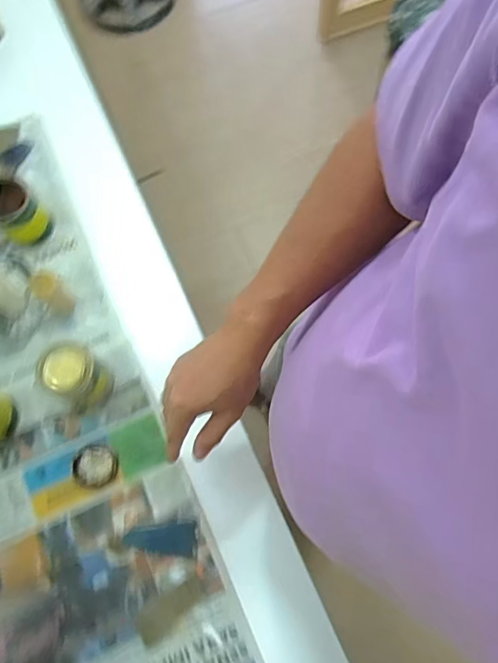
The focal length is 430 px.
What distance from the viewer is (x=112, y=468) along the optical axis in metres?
0.575

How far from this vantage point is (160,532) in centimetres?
54.5

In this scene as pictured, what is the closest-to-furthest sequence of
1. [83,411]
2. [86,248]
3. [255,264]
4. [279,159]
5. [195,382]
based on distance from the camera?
[195,382]
[83,411]
[86,248]
[255,264]
[279,159]

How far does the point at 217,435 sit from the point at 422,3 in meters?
1.602

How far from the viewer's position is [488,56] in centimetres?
20.0

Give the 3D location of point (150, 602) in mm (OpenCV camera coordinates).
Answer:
(-122, 336, 514)

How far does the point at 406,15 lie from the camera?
144.3 cm

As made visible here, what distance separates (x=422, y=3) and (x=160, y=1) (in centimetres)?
104.0

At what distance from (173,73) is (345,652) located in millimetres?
1945

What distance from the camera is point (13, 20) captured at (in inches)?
33.29

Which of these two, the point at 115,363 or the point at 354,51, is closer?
the point at 115,363

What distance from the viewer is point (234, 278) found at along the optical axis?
1506 mm

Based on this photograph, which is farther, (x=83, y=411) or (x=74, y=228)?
(x=74, y=228)

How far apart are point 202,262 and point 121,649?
1154 mm

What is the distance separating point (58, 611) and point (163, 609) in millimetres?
128

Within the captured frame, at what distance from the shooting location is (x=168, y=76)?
5.842 feet

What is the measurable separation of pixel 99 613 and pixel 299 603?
24.8 cm

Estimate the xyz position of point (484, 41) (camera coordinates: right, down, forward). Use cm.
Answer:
(10.5, -12.8, 19.9)

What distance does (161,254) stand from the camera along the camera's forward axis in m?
0.703

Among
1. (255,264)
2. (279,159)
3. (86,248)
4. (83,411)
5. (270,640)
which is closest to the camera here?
(270,640)

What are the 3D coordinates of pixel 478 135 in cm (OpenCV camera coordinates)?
(10.3, -8.7, 19.6)

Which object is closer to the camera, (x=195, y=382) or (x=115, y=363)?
(x=195, y=382)

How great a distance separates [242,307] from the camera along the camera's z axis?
0.413m
